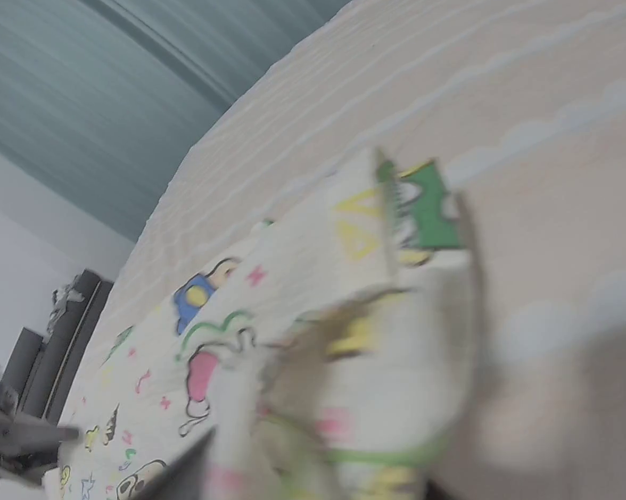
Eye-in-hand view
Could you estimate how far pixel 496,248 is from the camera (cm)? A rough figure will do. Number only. 9
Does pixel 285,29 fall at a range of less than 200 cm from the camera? Yes.
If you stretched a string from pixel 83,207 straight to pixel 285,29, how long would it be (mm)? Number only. 2036
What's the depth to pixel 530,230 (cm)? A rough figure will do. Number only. 8
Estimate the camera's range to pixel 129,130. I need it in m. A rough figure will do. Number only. 1.42
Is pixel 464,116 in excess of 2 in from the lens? Yes.
